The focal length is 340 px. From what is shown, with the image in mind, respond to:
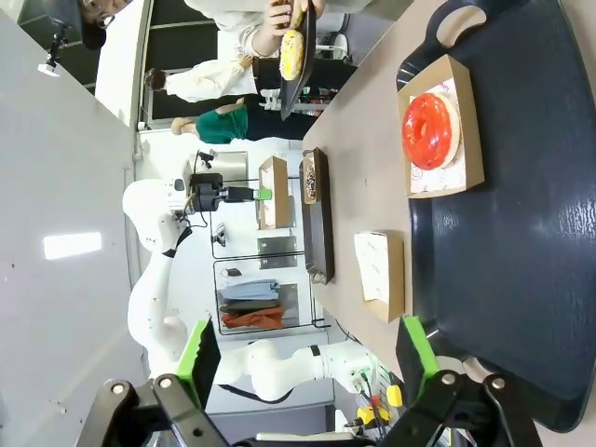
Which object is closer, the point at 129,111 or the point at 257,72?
the point at 257,72

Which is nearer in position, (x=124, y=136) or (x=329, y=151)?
(x=329, y=151)

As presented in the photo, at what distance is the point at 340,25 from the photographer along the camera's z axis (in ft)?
9.711

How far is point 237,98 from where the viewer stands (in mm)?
2861

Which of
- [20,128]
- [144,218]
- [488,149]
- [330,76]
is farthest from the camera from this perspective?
[330,76]

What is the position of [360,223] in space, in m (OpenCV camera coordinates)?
(0.120, -0.017, 0.691)

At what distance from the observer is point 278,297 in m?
4.329

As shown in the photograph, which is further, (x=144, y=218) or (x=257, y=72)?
(x=257, y=72)

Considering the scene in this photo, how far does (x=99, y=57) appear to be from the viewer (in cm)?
337.6

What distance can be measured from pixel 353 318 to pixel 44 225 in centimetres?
246.1

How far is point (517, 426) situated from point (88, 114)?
3.684 m

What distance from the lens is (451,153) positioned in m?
0.327

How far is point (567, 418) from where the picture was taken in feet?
0.587

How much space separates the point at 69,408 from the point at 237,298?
8.161 feet

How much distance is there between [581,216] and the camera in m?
0.195

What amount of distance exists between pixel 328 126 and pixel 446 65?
58.3 centimetres

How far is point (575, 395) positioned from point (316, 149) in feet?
2.661

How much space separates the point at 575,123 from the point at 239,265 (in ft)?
14.054

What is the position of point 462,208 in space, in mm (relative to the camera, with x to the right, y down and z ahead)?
(180, -26, 353)

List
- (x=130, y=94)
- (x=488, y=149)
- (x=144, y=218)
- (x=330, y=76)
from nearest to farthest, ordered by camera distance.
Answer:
(x=488, y=149) < (x=144, y=218) < (x=330, y=76) < (x=130, y=94)

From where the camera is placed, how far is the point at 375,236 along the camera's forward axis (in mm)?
573

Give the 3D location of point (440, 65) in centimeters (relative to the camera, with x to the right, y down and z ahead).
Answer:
(14.4, -17.3, 30.4)

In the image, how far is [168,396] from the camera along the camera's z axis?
0.084 meters
